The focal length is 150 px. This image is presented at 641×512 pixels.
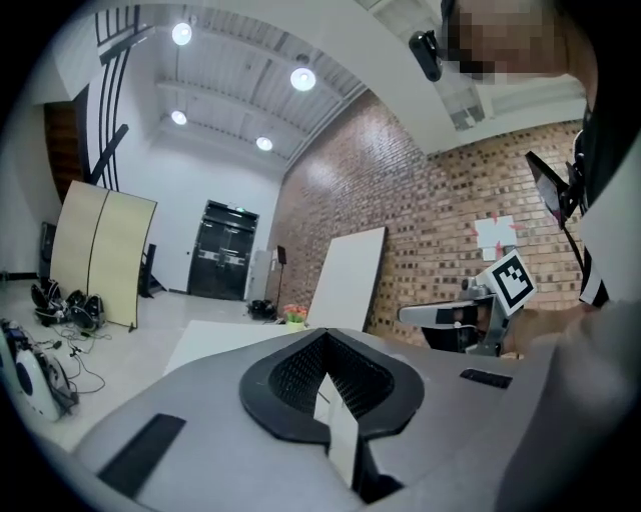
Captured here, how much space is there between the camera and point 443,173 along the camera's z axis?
3.653ft

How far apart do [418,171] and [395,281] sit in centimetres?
118.8

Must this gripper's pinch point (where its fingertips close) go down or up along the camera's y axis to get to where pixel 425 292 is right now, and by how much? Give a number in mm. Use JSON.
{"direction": "down", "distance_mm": 266}

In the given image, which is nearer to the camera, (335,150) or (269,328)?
(269,328)

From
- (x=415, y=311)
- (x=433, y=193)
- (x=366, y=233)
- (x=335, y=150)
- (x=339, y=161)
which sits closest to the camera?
(x=415, y=311)

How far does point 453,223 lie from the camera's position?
101.8cm

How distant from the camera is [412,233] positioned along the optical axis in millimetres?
1319

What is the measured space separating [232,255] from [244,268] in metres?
0.640

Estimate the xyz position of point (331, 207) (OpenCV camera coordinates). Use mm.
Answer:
(116, -816, 2544)

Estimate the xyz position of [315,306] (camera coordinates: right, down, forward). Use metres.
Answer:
(-0.104, 0.659, 1.854)

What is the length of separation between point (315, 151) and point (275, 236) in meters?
2.898

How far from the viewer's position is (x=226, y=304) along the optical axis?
4.136m

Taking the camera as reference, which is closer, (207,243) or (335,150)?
(335,150)

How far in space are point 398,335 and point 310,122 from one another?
5941mm

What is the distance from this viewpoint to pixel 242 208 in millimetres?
5121

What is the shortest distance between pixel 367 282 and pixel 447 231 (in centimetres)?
84.4

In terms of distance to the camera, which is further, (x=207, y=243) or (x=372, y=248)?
(x=207, y=243)

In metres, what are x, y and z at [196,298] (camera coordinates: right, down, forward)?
(-3.995, 1.382, 3.832)

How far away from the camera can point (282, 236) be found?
13.939 feet

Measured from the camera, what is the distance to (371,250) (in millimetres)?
1537

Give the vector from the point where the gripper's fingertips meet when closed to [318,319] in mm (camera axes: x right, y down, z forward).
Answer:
(-70, 715, 1594)

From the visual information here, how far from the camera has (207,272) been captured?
14.360ft

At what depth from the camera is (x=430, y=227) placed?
1182 millimetres

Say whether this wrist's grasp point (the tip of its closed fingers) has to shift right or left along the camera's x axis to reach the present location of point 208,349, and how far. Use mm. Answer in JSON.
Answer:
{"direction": "left", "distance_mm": 515}

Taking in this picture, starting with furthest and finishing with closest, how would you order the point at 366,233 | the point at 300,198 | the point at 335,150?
the point at 300,198
the point at 335,150
the point at 366,233

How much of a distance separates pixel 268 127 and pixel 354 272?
19.414ft

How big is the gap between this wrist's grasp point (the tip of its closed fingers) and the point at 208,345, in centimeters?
77.9
